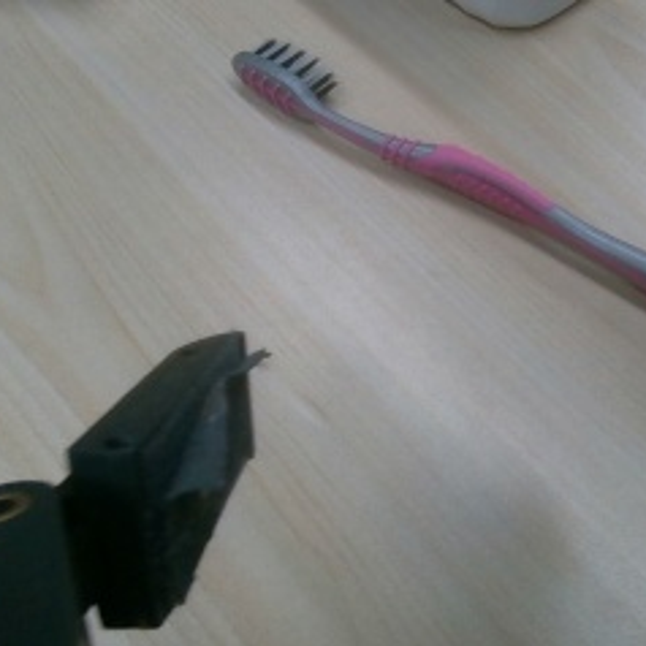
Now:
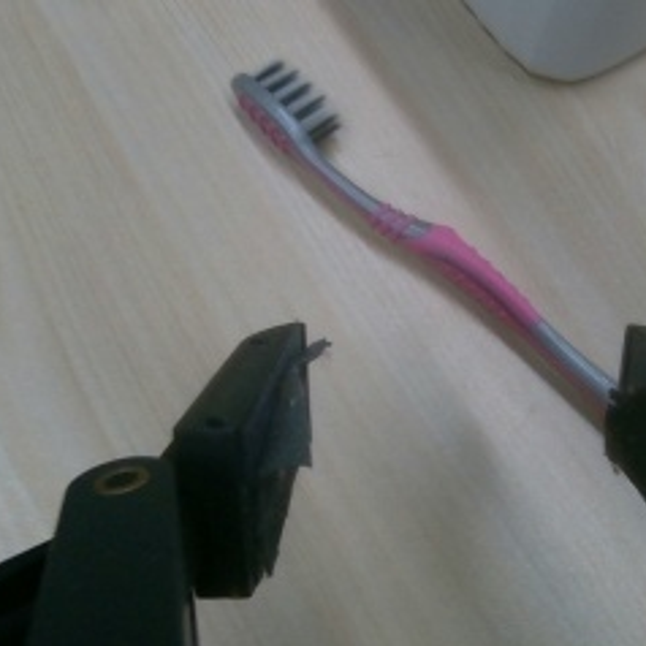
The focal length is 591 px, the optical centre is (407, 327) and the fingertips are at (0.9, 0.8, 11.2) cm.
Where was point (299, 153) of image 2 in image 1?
[305, 106]
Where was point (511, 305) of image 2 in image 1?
[524, 197]
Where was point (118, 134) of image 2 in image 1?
[134, 122]
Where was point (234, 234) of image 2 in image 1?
[256, 186]
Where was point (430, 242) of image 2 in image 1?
[438, 158]
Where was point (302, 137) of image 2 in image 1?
[305, 91]
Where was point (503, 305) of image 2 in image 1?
[516, 199]
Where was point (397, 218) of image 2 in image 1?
[403, 144]
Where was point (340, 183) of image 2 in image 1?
[346, 124]
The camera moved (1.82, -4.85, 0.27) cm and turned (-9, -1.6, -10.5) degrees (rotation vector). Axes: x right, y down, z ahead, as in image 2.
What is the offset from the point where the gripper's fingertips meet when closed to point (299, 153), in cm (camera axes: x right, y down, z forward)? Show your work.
In image 1: (305, 106)
Lens distortion: small
Corrected for the turn = (305, 106) rotated by (9, 1.6, 10.5) degrees = (368, -21)
Disparity in y = -21 − 153 = -174 px
Pixels from centre = -21 − 327 = -348 px
Depth = (focal length × move down − pixels from centre × move ahead) ÷ disparity = (591 × (-4.85) − (-348) × 0.27) ÷ (-174) = (-2866.35 − (-93.96)) ÷ (-174) = -2772.39 ÷ (-174) = 15.9 cm
Right of the camera = (x − centre x) × depth ÷ focal length = (299 − 407) × 15.9 ÷ 591 = -2.9 cm
Down from the camera = (y − centre y) × depth ÷ focal length = (153 − 327) × 15.9 ÷ 591 = -4.7 cm
From the fingertips = (right, down, depth) − fingertips = (-2.9, -4.7, 15.9) − (0.9, 0.8, 11.2) = (-3.8, -5.5, 4.7) cm
Is that point where the fingertips would close? no
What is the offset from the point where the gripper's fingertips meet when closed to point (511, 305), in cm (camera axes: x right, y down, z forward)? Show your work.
In image 1: (524, 197)
Lens distortion: small
Corrected for the turn = (524, 197) rotated by (9, 1.6, 10.5) degrees = (579, 122)
Disparity in y = 122 − 305 = -183 px
Pixels from centre = 122 − 327 = -205 px
Depth = (focal length × move down − pixels from centre × move ahead) ÷ disparity = (591 × (-4.85) − (-205) × 0.27) ÷ (-183) = (-2866.35 − (-55.35)) ÷ (-183) = -2811 ÷ (-183) = 15.4 cm
Right of the camera = (x − centre x) × depth ÷ focal length = (511 − 407) × 15.4 ÷ 591 = 2.7 cm
Down from the camera = (y − centre y) × depth ÷ focal length = (305 − 327) × 15.4 ÷ 591 = -0.6 cm
From the fingertips = (right, down, depth) − fingertips = (2.7, -0.6, 15.4) − (0.9, 0.8, 11.2) = (1.8, -1.4, 4.2) cm
Is that point where the fingertips would close? no
